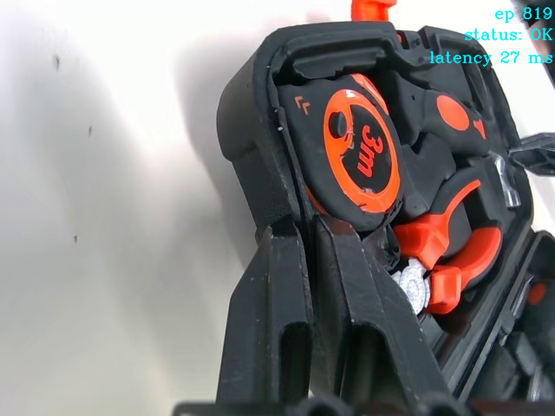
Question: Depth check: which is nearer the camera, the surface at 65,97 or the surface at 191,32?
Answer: The surface at 65,97

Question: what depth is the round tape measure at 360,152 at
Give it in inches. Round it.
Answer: 5 inches

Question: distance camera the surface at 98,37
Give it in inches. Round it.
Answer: 4 inches

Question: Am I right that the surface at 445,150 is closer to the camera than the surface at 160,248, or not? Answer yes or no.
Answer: No

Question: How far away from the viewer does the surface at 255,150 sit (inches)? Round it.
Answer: 4 inches

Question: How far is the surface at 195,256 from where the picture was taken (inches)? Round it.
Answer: 4 inches

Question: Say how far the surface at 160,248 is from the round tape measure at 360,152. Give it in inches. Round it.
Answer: 3 inches

